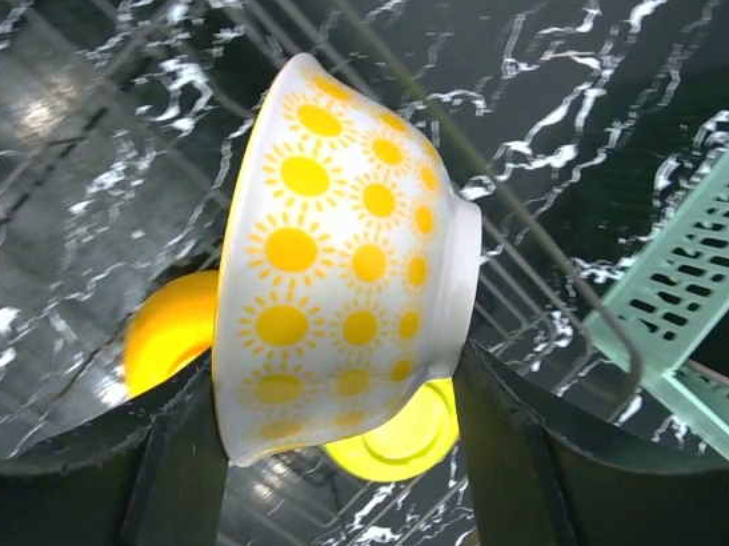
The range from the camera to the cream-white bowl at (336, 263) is 0.107 m.
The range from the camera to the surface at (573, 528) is 0.070 m.
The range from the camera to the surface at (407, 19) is 0.328 m.
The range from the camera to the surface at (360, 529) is 0.409 m.
